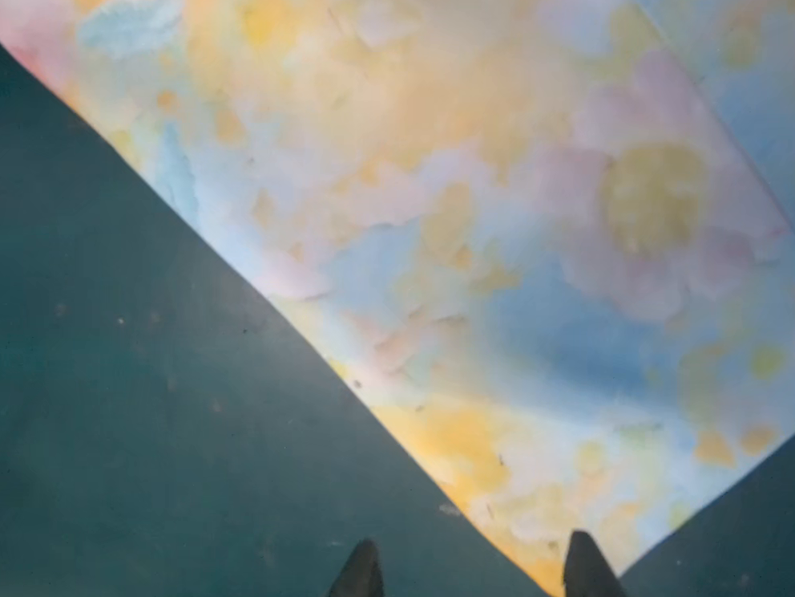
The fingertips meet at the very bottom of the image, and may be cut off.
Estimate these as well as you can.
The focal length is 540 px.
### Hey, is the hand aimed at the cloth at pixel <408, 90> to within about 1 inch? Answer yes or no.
no

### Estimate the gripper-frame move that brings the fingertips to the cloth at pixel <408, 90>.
1.6 centimetres left, 7.0 centimetres up, 6.1 centimetres forward

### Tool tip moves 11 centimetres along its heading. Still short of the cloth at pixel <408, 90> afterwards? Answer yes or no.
no

